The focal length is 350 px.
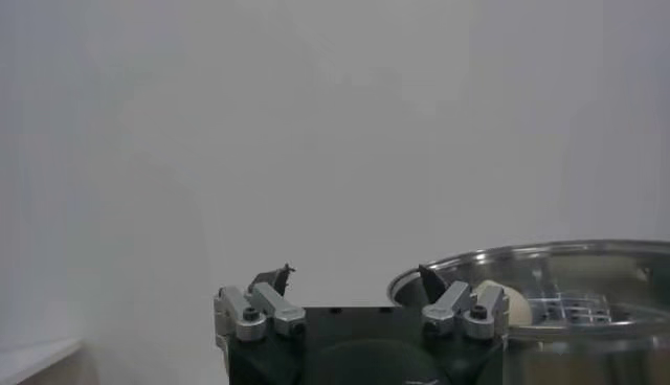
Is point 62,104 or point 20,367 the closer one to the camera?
point 20,367

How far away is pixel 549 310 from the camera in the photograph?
405 millimetres

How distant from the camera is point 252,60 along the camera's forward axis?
2.089ft

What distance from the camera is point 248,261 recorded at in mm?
649

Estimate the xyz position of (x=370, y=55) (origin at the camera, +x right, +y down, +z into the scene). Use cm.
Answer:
(6.2, -25.6, 63.8)

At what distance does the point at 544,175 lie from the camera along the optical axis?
0.64 m

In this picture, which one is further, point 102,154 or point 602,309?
point 102,154

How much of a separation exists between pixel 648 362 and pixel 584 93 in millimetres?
601

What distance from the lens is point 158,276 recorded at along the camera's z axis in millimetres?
650

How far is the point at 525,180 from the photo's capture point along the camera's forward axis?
2.100ft

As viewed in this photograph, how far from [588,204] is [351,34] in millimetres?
549

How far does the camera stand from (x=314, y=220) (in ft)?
2.12

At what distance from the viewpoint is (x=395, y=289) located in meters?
0.38

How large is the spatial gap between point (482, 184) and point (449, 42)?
0.27 meters

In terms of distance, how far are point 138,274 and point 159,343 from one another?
0.453ft

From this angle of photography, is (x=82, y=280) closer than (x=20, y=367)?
No

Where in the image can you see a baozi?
[515,304]

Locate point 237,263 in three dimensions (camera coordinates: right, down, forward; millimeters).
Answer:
(-188, 130, 649)
